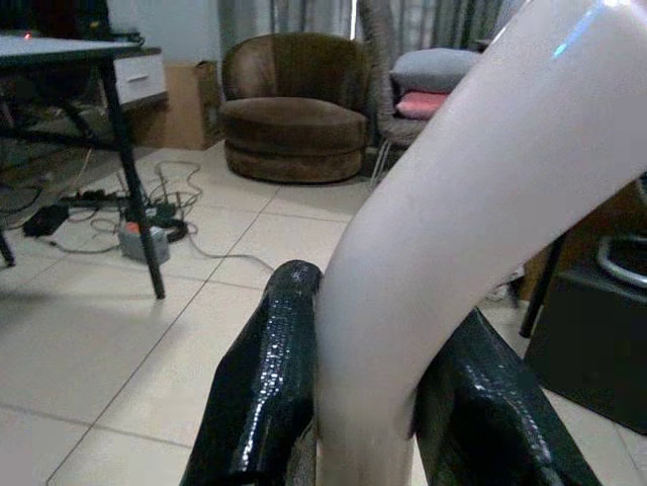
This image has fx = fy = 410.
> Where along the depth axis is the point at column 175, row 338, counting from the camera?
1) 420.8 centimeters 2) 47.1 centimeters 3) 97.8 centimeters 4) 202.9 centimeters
3
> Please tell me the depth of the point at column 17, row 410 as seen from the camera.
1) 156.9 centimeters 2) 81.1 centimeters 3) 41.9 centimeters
2
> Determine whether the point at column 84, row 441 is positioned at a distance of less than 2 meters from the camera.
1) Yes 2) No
1
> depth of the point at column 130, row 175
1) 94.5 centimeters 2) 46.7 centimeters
1
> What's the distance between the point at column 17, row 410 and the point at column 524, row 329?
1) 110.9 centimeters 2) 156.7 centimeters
1
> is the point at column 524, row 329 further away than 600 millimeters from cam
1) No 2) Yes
2
